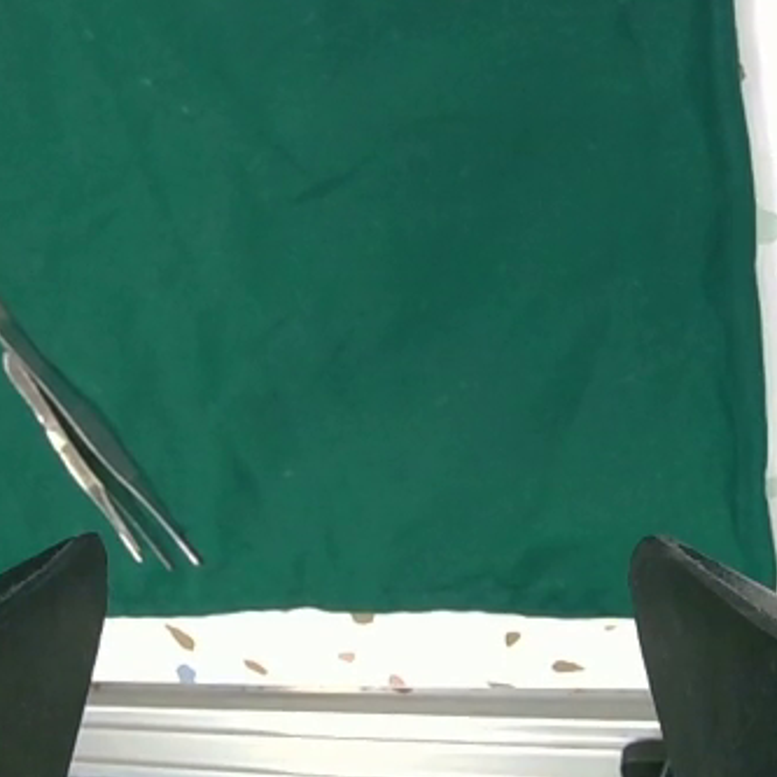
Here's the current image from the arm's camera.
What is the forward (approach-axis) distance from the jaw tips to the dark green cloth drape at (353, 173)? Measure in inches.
6.3 in or so.
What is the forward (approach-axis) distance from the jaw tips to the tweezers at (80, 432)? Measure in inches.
6.3 in or so.
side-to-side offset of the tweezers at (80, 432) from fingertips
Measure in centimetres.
Approximately 11.9 cm left.
